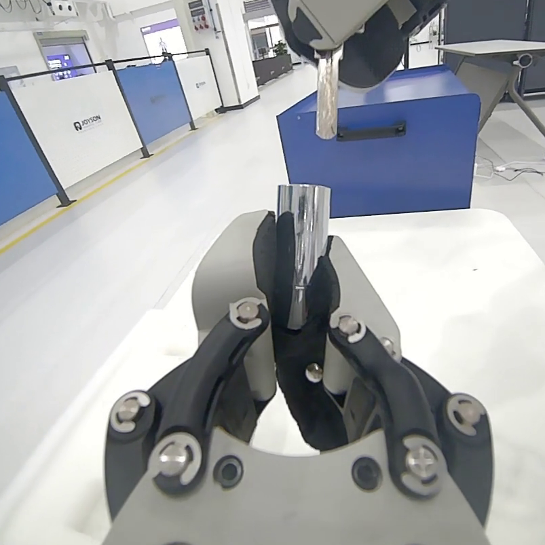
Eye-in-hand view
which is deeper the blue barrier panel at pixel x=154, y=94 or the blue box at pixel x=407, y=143 blue barrier panel
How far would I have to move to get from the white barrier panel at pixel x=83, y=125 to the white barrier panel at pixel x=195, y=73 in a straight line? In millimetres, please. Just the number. 2538
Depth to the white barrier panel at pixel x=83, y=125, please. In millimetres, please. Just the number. 3319
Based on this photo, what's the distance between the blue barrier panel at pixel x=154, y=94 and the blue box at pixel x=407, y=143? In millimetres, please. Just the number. 4689
